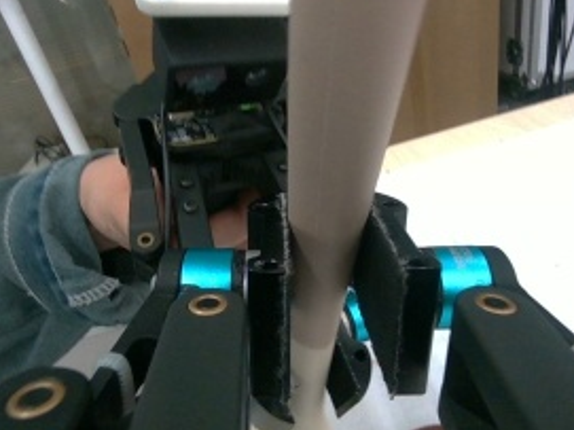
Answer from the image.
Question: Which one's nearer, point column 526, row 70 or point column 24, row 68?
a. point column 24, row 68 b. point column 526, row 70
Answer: b. point column 526, row 70

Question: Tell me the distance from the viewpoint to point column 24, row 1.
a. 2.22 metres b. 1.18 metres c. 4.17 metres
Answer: a. 2.22 metres

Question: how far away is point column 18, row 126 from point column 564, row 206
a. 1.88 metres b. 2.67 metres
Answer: b. 2.67 metres

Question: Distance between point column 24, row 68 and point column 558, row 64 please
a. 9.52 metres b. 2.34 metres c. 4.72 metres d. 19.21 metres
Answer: b. 2.34 metres

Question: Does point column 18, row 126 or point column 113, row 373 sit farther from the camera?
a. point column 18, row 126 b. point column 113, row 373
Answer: a. point column 18, row 126

